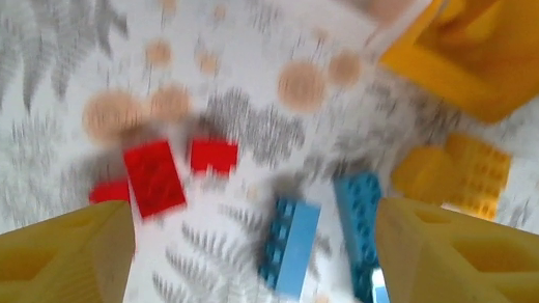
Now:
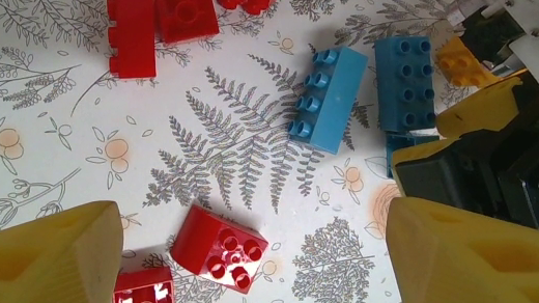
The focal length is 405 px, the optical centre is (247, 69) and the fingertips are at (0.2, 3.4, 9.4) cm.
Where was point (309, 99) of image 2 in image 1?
[273, 248]
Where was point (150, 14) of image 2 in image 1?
[127, 194]
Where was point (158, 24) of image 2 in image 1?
[134, 201]
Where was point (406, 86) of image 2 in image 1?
[361, 221]
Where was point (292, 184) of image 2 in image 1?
out of view
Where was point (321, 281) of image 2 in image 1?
out of view
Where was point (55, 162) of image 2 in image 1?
out of view
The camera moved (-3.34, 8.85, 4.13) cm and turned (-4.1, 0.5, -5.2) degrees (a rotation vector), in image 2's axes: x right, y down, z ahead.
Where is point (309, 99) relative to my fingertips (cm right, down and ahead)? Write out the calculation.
Match in image 1: (273, 248)
Lens distortion: small
Corrected for the turn = (273, 248) rotated by (4.1, -0.5, 5.2) degrees = (254, 216)
Disparity in y = 216 − 99 = 117 px
Pixels from centre = 216 − 69 = 147 px
Depth = (focal length × move down − pixels from centre × move ahead) ÷ disparity = (405 × 8.85 − 147 × 4.13) ÷ 117 = (3584.25 − 607.11) ÷ 117 = 2977.14 ÷ 117 = 25.4 cm
Right of the camera = (x − centre x) × depth ÷ focal length = (309 − 247) × 25.4 ÷ 405 = 3.9 cm
Down from the camera = (y − centre y) × depth ÷ focal length = (99 − 69) × 25.4 ÷ 405 = 1.9 cm
Offset = (right, down, depth) − fingertips = (3.9, 1.9, 25.4) − (0.2, 3.4, 9.4) = (3.7, -1.5, 16.0) cm
Between the fingers? no
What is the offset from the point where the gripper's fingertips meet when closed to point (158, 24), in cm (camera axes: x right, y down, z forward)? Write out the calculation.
Match in image 1: (134, 201)
Lens distortion: small
Corrected for the turn = (134, 201) rotated by (4.1, -0.5, 5.2) degrees = (122, 159)
Disparity in y = 159 − 24 = 135 px
Pixels from centre = 159 − 69 = 90 px
Depth = (focal length × move down − pixels from centre × move ahead) ÷ disparity = (405 × 8.85 − 90 × 4.13) ÷ 135 = (3584.25 − 371.7) ÷ 135 = 3212.55 ÷ 135 = 23.8 cm
Right of the camera = (x − centre x) × depth ÷ focal length = (158 − 247) × 23.8 ÷ 405 = -5.2 cm
Down from the camera = (y − centre y) × depth ÷ focal length = (24 − 69) × 23.8 ÷ 405 = -2.6 cm
Offset = (right, down, depth) − fingertips = (-5.2, -2.6, 23.8) − (0.2, 3.4, 9.4) = (-5.4, -6.0, 14.4) cm
Between the fingers? no
